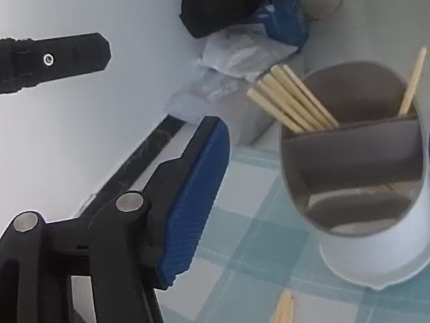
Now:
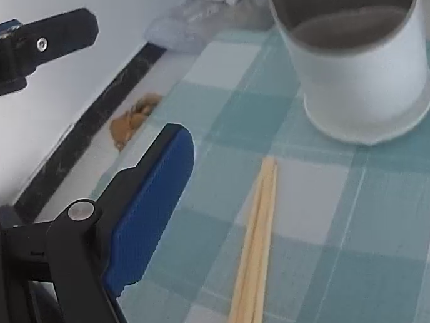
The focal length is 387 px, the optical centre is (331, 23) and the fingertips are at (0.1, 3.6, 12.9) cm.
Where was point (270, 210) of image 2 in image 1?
out of view
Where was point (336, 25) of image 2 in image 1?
[347, 201]
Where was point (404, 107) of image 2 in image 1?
[411, 258]
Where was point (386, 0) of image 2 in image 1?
[396, 171]
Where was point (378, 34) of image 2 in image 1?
[385, 213]
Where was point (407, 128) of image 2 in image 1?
[412, 274]
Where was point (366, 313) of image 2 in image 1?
out of view
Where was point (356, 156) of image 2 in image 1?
[365, 296]
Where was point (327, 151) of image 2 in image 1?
[339, 289]
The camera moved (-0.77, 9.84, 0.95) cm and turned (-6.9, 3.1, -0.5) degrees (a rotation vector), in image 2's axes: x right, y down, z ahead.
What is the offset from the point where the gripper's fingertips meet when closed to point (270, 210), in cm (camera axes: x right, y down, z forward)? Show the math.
Same point in image 1: out of view, so can't triangulate
Estimated depth ≈ 26.6 cm
Right of the camera ≈ -4.6 cm
Down from the camera ≈ 14.2 cm
From the fingertips = (right, down, depth) − fingertips = (-4.6, 14.2, 26.6) − (0.1, 3.6, 12.9) = (-4.7, 10.6, 13.7) cm
Between the fingers? no
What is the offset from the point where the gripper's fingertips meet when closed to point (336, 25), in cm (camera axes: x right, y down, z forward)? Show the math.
Same point in image 1: (347, 201)
Lens distortion: too large to triangulate
Estimated depth ≈ 26.8 cm
Right of the camera = (x − centre x) × depth / focal length = (336 − 331) × 26.8 / 387 = 0.3 cm
Down from the camera = (y − centre y) × depth / focal length = (25 − 23) × 26.8 / 387 = 0.1 cm
From the fingertips = (right, down, depth) − fingertips = (0.3, 0.1, 26.8) − (0.1, 3.6, 12.9) = (0.2, -3.5, 13.9) cm
Between the fingers? no
